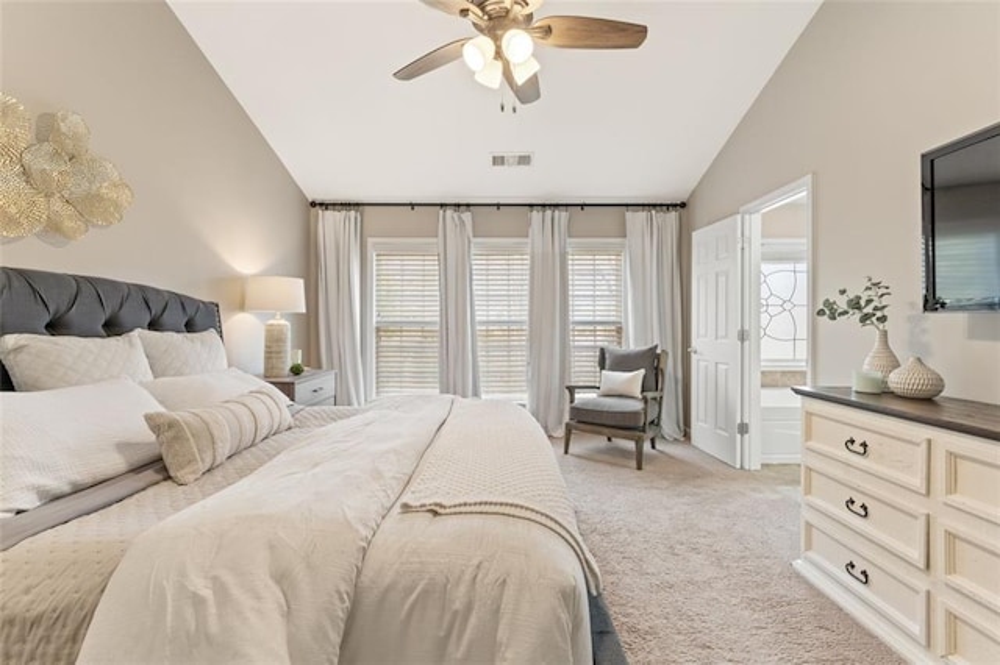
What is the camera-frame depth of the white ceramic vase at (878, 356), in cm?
208.0
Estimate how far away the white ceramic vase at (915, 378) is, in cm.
185.4
